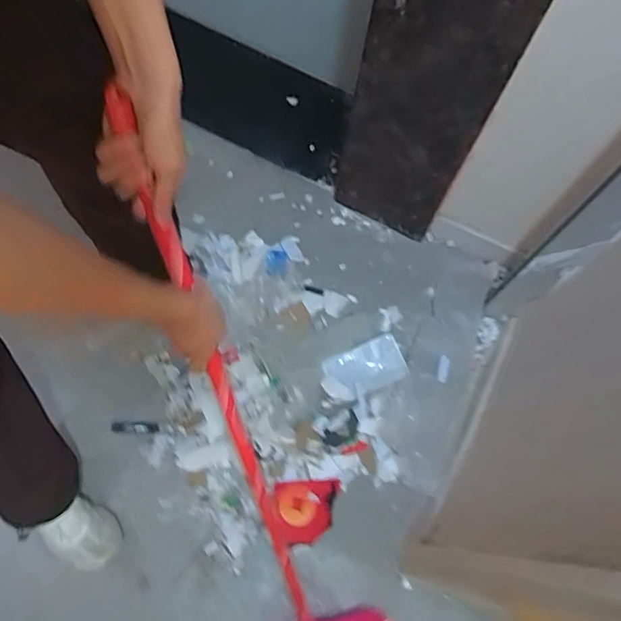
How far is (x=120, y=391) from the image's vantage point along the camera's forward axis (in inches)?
44.57

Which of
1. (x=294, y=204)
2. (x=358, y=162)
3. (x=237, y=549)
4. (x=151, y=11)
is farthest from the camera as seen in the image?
(x=294, y=204)

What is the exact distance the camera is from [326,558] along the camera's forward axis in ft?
3.436

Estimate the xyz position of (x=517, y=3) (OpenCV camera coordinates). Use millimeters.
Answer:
(299, -443, 757)

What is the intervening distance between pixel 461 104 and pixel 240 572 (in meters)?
0.980

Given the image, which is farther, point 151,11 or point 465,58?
point 465,58

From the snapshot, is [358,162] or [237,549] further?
[358,162]

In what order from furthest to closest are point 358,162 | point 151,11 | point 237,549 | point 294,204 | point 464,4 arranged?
1. point 294,204
2. point 358,162
3. point 237,549
4. point 464,4
5. point 151,11

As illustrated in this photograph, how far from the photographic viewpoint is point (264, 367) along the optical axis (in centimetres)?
113.6

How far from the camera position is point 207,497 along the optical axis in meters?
1.073

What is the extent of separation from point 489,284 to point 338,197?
0.441 m

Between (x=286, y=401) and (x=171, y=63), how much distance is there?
2.652ft

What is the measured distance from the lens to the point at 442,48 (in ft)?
2.807

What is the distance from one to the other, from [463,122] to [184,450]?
853mm

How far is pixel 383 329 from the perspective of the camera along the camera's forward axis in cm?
123.7

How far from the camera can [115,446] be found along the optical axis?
1.098m

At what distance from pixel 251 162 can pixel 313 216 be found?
8.95 inches

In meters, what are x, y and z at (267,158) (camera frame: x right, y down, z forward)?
(-0.115, -0.408, 1.405)

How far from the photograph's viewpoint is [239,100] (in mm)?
1475

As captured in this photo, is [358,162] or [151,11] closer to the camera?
[151,11]

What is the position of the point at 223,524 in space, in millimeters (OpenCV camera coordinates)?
(-175, 430, 1055)

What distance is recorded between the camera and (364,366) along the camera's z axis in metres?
1.157

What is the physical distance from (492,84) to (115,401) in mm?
953
